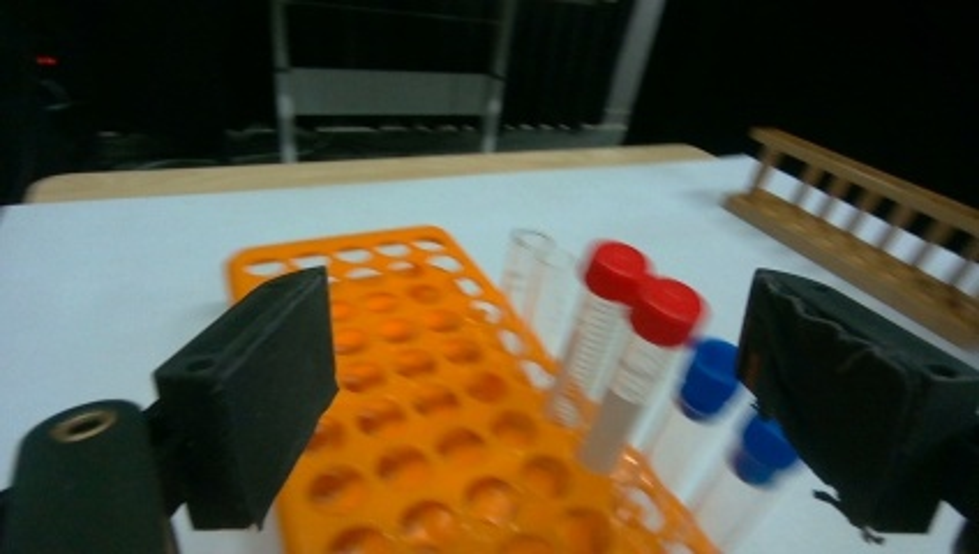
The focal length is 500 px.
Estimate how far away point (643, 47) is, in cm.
265.9
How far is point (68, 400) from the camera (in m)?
0.227
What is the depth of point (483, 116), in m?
1.950
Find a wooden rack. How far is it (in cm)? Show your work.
Location: (936, 301)
Edge pixels: (847, 278), (890, 176)
Apparent span = √((890 - 847)² + (278 - 176)²) = 111 px
Physical span ≈ 9.0 cm
Depth = focal length · physical span / apparent span = 500 · 9.0 / 111 = 40.5 cm
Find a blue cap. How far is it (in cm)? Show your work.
Location: (707, 388)
Edge pixels: (697, 418), (725, 342)
Apparent span = √((725 - 697)² + (418 - 342)²) = 81 px
Physical span ≈ 2.2 cm
Depth = focal length · physical span / apparent span = 500 · 2.2 / 81 = 13.6 cm
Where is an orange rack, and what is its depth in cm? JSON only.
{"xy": [439, 469], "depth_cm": 17.3}
